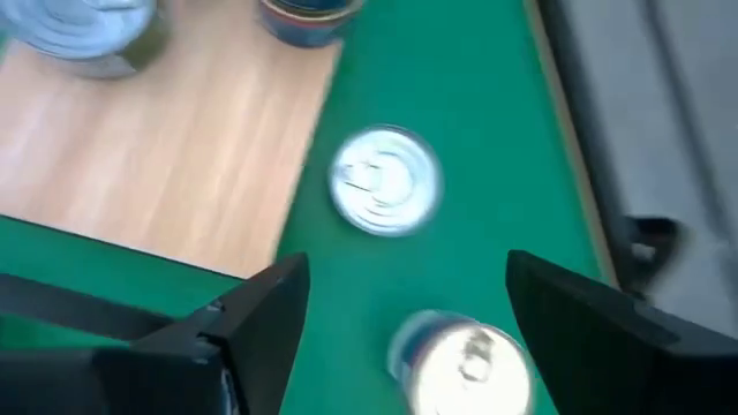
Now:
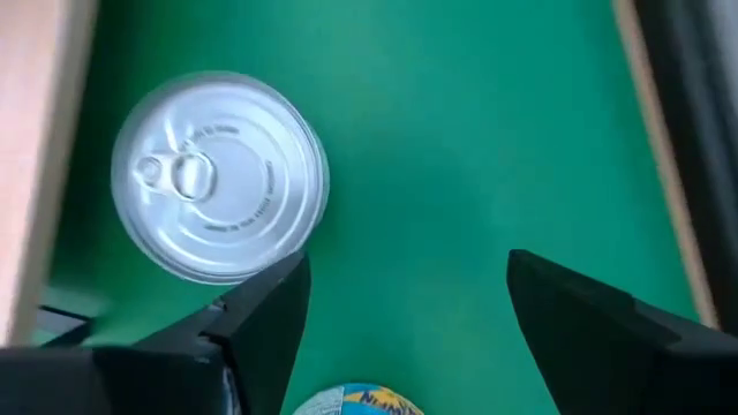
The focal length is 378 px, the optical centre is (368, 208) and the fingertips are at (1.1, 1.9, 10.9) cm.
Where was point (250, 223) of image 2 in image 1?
[399, 204]
